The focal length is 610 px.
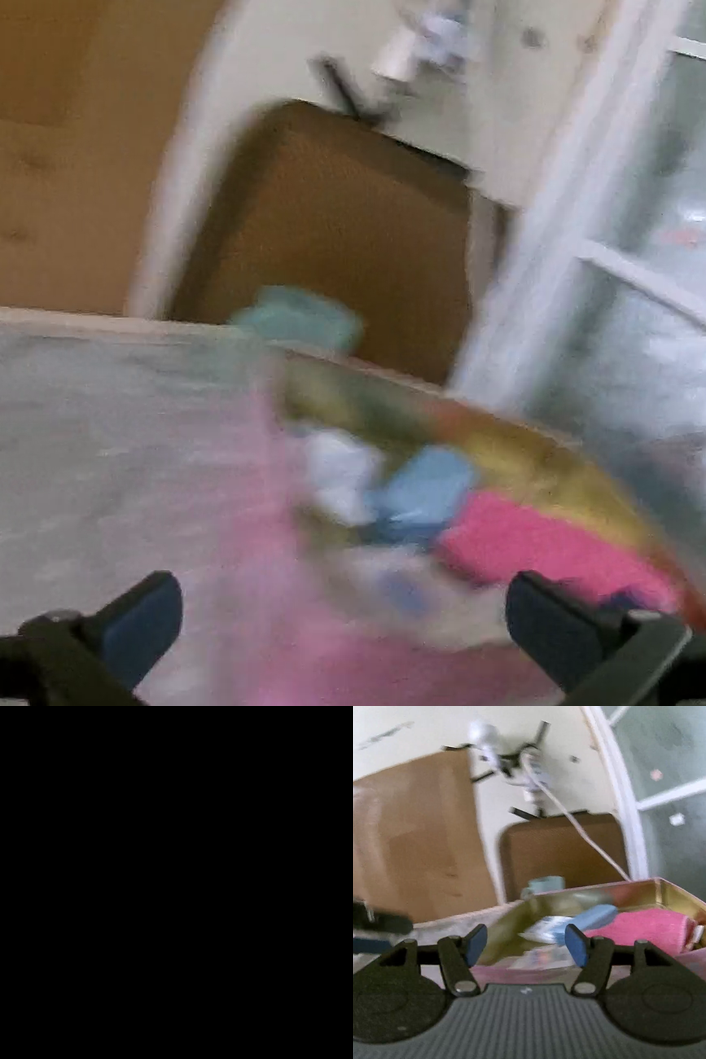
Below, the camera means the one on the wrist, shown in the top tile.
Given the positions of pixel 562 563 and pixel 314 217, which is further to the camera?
pixel 314 217

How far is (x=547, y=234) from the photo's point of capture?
0.65 metres

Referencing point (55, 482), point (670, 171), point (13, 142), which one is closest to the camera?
point (55, 482)

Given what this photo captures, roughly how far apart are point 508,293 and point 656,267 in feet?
0.58

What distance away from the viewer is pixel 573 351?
2.055ft

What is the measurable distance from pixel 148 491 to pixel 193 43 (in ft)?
1.01

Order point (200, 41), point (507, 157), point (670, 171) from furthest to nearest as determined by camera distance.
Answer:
point (507, 157) → point (670, 171) → point (200, 41)

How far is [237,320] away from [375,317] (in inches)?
5.79

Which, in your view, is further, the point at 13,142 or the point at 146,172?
the point at 146,172

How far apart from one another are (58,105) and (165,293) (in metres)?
0.17

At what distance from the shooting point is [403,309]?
1.935ft

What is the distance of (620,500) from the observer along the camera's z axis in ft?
1.48

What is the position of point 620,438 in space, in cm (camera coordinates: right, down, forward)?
(27.4, 8.2, 57.1)

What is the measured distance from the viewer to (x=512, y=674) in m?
0.20

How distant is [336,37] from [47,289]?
0.972ft

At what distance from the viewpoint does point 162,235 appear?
44.1cm

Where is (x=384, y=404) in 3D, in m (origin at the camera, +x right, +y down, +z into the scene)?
(0.025, 0.042, 0.495)

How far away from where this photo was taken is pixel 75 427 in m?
0.36

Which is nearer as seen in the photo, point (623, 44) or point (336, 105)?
point (336, 105)

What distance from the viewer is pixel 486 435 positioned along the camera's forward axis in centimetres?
52.5

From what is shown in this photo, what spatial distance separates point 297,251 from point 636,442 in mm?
377

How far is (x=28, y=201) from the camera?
1.198ft

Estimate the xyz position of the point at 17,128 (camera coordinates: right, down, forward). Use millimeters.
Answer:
(-218, -156, 335)
